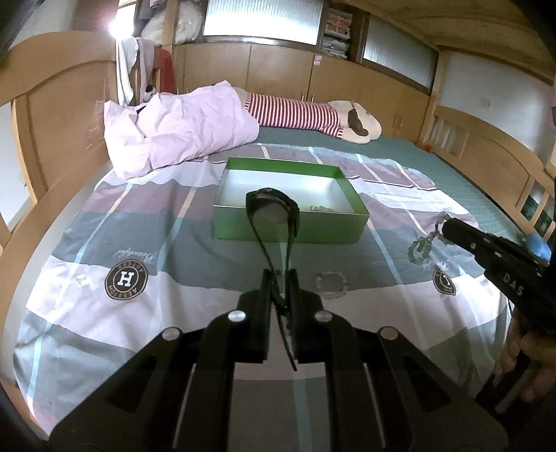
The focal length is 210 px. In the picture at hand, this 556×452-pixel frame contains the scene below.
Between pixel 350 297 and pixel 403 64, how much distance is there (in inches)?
67.98

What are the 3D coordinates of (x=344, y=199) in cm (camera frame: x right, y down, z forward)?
(15.1, -4.9, 46.5)

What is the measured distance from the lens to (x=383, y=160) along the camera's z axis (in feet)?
2.706

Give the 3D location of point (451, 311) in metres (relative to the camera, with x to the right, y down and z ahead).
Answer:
(0.329, 0.172, 0.278)

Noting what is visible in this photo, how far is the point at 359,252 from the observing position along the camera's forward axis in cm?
39.2

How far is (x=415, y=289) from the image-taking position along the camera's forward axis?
325mm

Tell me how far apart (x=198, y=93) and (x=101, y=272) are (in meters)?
0.698

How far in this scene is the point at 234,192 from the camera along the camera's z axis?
0.488m

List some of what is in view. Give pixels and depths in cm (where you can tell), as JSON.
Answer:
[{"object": "bedsheet", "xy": [87, 243]}, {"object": "round badge", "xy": [126, 279], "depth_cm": 26.6}]

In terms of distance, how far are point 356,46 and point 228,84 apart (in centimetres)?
104.3

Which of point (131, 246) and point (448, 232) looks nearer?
point (448, 232)

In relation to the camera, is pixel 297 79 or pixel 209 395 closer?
pixel 209 395

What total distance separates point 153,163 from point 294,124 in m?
0.759

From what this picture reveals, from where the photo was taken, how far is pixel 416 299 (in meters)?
0.307

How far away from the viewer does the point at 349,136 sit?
100.4cm

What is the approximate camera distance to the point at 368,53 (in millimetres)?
1030

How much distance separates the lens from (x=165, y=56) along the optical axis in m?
0.755

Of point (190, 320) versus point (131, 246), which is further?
point (131, 246)
